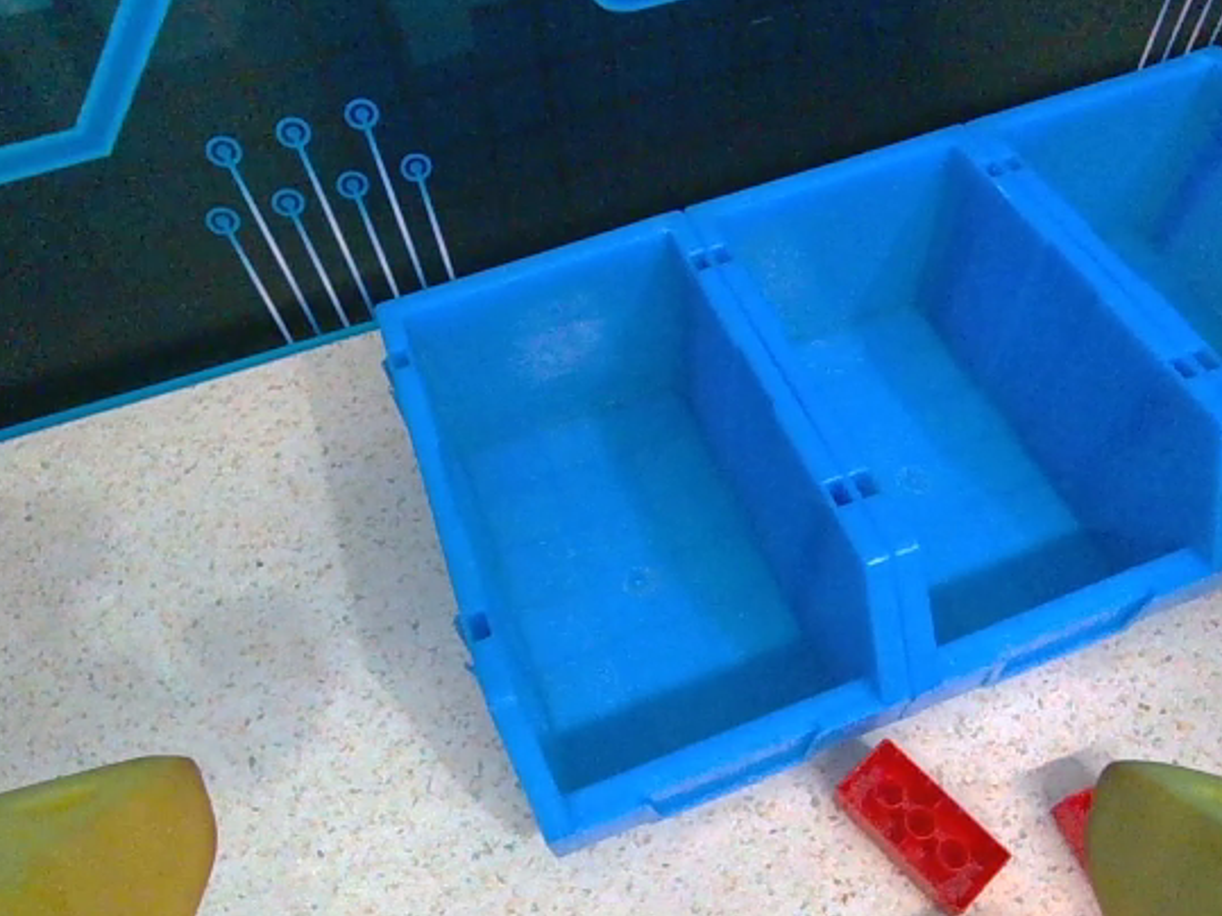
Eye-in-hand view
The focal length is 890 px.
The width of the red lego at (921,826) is 3.5cm.
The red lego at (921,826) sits 35.7cm from the camera.
